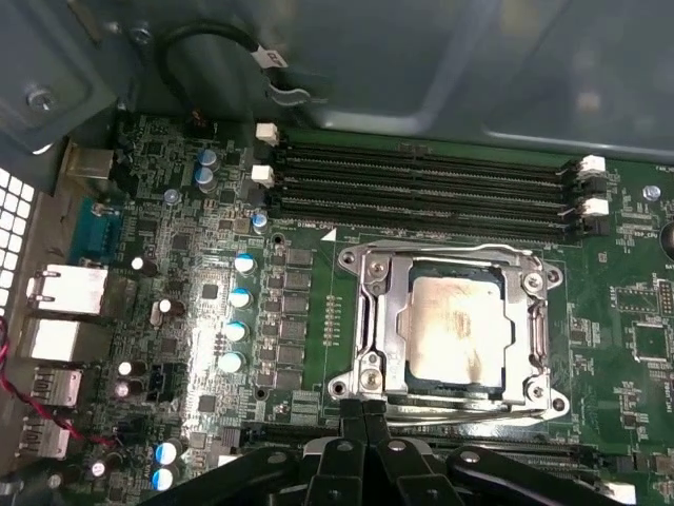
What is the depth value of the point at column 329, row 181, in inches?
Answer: 7.7
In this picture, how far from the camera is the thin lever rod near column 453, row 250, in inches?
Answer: 7.3
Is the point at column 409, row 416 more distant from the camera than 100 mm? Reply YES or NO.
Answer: YES
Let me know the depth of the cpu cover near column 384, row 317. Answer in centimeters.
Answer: 17.7
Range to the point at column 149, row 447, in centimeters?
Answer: 16.5
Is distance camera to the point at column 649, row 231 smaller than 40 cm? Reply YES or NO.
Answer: YES
